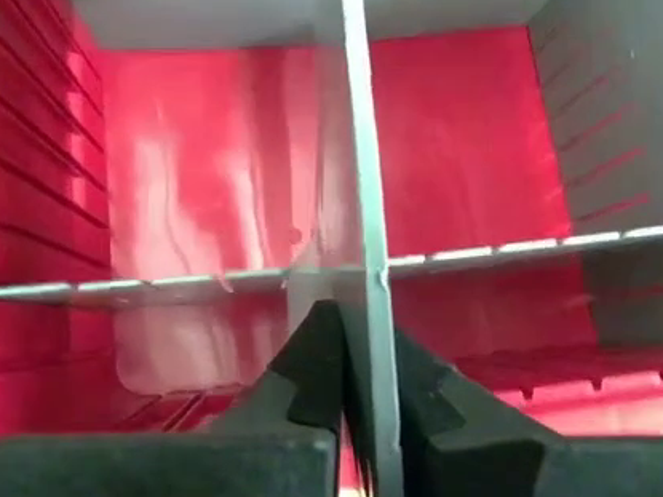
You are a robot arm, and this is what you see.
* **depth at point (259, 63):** 0.328 metres.
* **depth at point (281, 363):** 0.078 metres.
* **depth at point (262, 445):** 0.036 metres.
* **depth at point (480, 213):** 0.327 metres.
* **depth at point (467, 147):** 0.334 metres.
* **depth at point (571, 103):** 0.318 metres.
